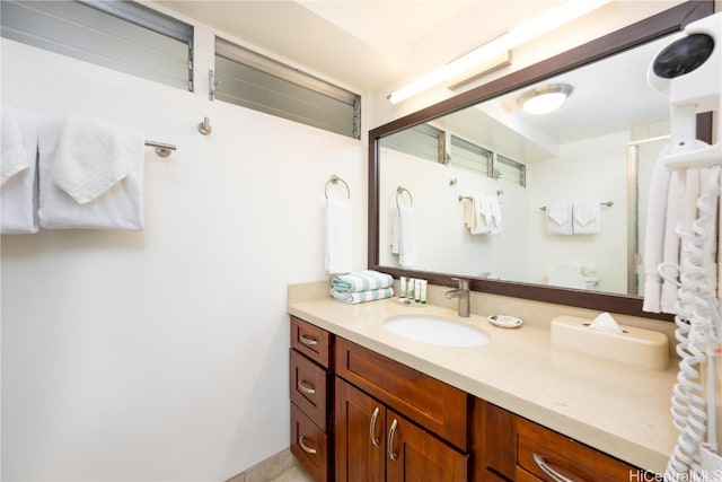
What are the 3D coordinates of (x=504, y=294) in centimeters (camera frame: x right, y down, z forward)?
(63, 23, 122)

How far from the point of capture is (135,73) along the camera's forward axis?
1119mm

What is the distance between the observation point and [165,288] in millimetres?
1136

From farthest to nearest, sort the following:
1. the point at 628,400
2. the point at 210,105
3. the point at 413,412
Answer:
the point at 210,105 > the point at 413,412 > the point at 628,400

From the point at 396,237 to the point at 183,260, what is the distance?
45.0 inches

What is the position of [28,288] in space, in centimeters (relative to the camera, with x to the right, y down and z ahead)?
(-107, 15, 91)

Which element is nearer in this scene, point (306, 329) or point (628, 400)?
point (628, 400)

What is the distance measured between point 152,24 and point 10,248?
992 millimetres

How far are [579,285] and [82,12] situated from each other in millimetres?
2108

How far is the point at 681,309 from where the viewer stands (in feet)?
1.44

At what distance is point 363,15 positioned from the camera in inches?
52.9

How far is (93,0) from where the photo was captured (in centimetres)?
105

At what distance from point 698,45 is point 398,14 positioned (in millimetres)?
1290

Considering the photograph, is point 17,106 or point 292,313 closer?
point 17,106

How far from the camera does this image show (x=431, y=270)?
63.0 inches

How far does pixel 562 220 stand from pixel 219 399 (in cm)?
165

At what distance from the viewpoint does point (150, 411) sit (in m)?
1.11

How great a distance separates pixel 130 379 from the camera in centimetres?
107

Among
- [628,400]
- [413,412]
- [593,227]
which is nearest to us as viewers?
[628,400]

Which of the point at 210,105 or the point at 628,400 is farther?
the point at 210,105

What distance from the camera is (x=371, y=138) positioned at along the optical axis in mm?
1812

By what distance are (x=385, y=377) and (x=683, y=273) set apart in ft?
2.57

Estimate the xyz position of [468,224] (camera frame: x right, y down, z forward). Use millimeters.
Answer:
(574, -90, 1497)
